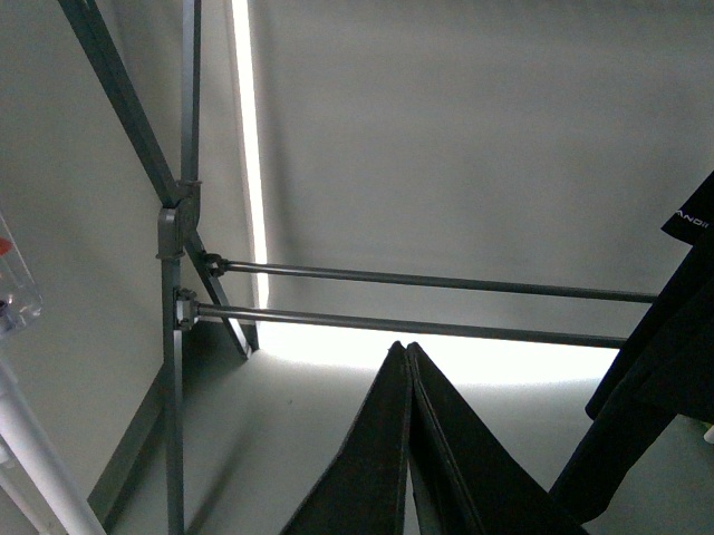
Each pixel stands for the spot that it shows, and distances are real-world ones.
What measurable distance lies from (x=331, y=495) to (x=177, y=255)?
0.911 m

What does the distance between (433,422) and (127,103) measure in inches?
29.24

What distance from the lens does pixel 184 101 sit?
2.856ft

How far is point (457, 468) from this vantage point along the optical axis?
64 millimetres

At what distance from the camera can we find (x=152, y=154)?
2.489 ft

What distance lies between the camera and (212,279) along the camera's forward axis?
1.130 metres

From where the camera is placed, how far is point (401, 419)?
0.244 ft

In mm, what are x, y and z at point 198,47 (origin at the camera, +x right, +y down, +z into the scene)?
(-307, -439, 856)

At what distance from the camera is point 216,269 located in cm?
110.8

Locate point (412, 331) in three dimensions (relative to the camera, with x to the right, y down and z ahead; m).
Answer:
(0.116, 0.121, 0.933)

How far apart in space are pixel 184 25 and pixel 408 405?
0.961 m

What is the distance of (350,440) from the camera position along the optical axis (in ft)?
0.226

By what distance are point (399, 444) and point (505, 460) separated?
0.016 metres

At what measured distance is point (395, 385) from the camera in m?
0.082

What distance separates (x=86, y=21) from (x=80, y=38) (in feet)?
0.090

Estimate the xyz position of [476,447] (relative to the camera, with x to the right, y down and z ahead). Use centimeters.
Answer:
(1.9, 2.7, 6.8)

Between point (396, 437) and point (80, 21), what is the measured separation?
2.270ft

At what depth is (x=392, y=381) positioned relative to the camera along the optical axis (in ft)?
0.273
